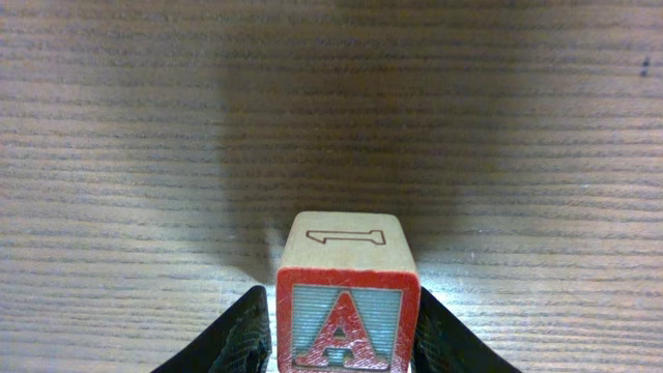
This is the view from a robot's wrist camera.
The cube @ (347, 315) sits 25mm from the gripper's fingertips.
